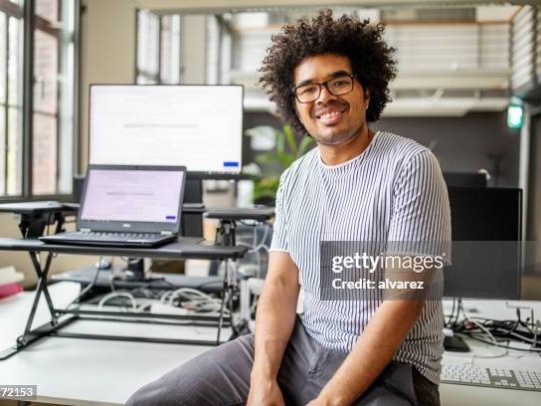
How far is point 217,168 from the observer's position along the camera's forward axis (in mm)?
2215

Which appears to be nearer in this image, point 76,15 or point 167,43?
point 76,15

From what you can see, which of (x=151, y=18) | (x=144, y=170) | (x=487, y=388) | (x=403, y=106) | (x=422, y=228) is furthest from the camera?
(x=403, y=106)

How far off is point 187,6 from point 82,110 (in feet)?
3.84

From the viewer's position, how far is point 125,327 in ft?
7.02

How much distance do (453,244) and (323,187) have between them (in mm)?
685

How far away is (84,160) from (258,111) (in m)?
6.97

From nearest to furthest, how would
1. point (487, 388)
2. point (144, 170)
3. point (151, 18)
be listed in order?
point (487, 388) < point (144, 170) < point (151, 18)

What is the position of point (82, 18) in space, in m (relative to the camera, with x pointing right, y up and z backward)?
(-1.48, 1.45, -4.02)

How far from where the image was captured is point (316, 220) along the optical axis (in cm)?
139

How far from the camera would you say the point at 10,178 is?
342cm

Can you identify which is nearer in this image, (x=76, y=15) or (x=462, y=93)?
(x=76, y=15)

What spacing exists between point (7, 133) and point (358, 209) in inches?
113

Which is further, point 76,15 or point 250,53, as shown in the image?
point 250,53

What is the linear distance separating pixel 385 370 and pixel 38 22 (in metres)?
3.57

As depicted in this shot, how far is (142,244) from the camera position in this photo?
68.5 inches

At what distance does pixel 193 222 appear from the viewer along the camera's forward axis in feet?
8.00

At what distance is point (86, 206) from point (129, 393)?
823 millimetres

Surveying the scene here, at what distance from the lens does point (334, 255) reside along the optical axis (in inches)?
52.9

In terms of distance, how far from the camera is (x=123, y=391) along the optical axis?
149 centimetres

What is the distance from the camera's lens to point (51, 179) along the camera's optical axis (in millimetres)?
4019

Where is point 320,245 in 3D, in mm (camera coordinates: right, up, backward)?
(134, -112, -1370)

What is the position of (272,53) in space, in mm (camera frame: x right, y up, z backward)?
(8, 455, -1563)
